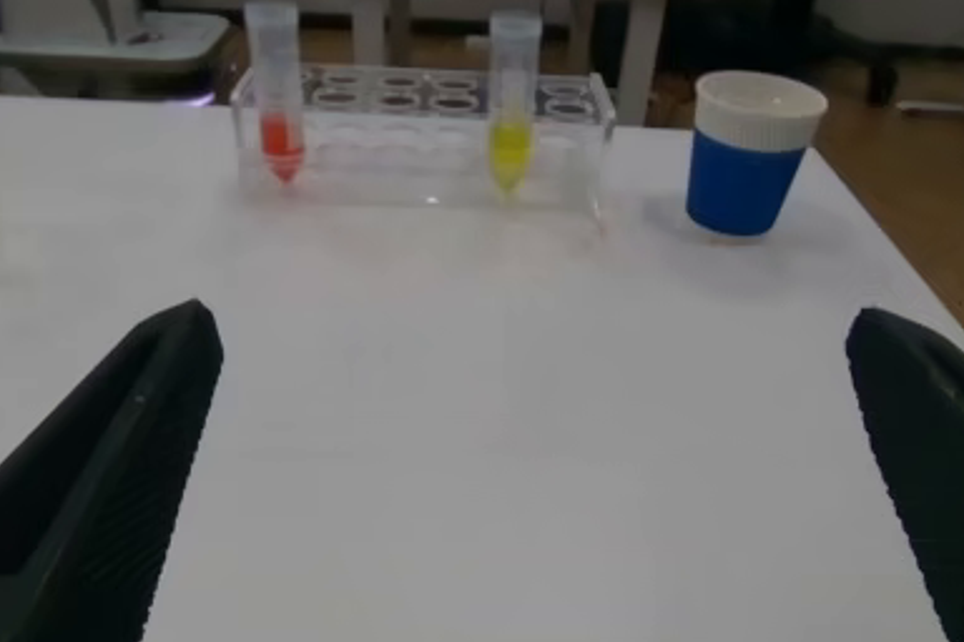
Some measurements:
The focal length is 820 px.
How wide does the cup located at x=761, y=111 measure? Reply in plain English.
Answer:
My estimate is 6.4 centimetres.
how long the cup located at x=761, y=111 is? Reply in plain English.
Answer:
Maybe 10.1 centimetres.
